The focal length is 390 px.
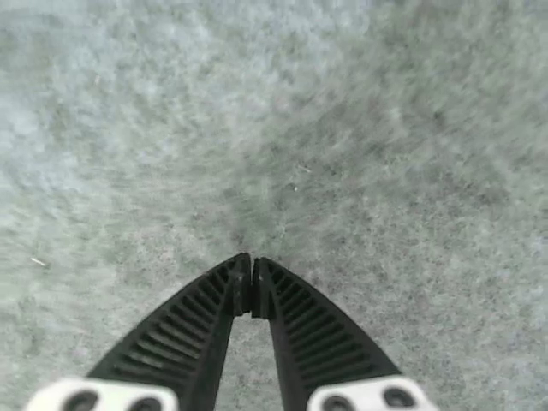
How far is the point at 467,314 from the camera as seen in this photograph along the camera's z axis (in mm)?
136

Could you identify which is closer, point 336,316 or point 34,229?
point 336,316

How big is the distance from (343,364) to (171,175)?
74mm

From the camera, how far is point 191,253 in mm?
127

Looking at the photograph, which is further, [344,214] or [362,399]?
[344,214]

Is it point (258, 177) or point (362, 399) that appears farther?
point (258, 177)

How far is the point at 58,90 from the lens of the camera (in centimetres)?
11.2

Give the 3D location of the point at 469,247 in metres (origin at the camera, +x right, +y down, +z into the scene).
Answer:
(0.062, 0.014, 0.129)

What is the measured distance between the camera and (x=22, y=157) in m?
0.117

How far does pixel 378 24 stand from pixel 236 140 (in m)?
0.052

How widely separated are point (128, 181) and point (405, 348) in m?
0.110

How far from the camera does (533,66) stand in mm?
114

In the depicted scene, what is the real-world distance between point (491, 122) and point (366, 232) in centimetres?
5.0

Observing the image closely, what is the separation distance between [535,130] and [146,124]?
118mm

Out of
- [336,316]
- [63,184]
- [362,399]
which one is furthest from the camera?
[63,184]

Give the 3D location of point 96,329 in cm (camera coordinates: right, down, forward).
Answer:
(-6.4, 4.2, 13.2)

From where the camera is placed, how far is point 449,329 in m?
0.137

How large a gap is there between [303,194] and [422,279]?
0.166 ft

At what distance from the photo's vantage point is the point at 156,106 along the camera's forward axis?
0.114m

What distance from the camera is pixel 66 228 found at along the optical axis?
0.123m

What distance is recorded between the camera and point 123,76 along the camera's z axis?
112 millimetres

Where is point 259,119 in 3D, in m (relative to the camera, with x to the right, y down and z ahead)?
(-0.007, -0.026, 0.116)

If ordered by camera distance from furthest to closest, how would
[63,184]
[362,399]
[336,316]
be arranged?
[63,184] > [336,316] > [362,399]
